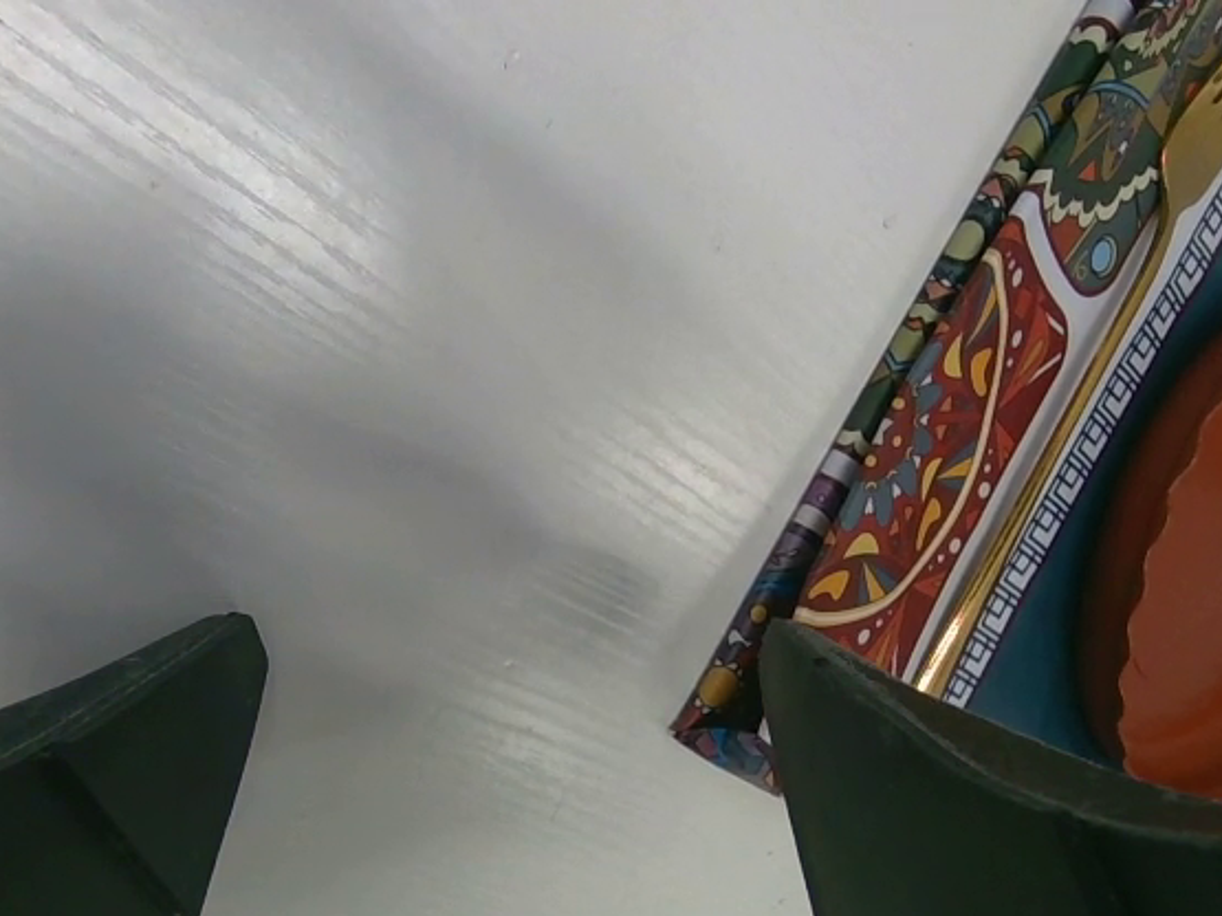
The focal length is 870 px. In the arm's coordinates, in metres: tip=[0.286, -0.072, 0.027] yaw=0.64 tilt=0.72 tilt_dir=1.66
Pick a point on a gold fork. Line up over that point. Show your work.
Gold fork: pixel (1196, 148)
Where the gripper would land: (471, 595)
Error right in the image ~ 0.190 m
Error up in the image ~ 0.091 m
Image right, in the arm's axes = (cos(yaw), sin(yaw)) = (cos(0.64), sin(0.64)) = (0.802, 0.597)
Image up, in the arm's axes = (-sin(yaw), cos(yaw)) = (-0.597, 0.802)
Move = error right * image right + error up * image up = 0.190 * (0.802, 0.597) + 0.091 * (-0.597, 0.802) = (0.098, 0.186) m
Target = tip + move = (0.286, -0.072) + (0.098, 0.186) = (0.384, 0.114) m
Distance to move = sqrt(0.098**2 + 0.186**2) = 0.210 m
Lined up to begin with (within 0.02 m)? 0.210 >= 0.02, so no
